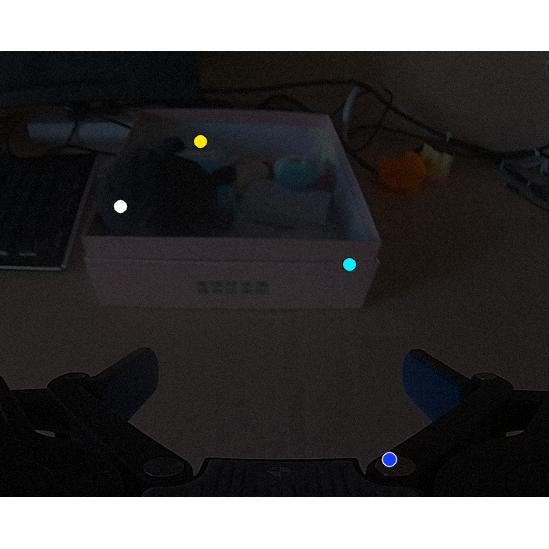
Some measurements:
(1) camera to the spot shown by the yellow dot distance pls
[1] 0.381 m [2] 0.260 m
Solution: [1] 0.381 m
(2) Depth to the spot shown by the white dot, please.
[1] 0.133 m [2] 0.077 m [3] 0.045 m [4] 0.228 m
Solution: [4] 0.228 m
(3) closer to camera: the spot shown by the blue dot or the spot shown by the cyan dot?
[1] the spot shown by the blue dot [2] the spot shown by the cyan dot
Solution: [1] the spot shown by the blue dot
